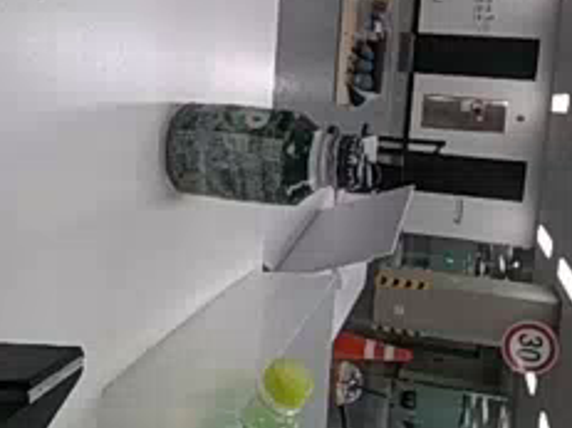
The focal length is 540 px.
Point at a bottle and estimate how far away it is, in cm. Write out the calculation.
Pixel: (283, 389)
Endpoints: (254, 399), (299, 413)
Apparent span = sqrt((299 - 254)^2 + (413 - 399)^2) = 47 px
True span ≈ 2.8 cm
Depth = focal length * true span / apparent span = 540 * 2.8 / 47 = 32.2 cm
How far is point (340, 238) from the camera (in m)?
1.060
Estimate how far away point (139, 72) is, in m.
0.332
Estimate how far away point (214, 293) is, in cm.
47.1
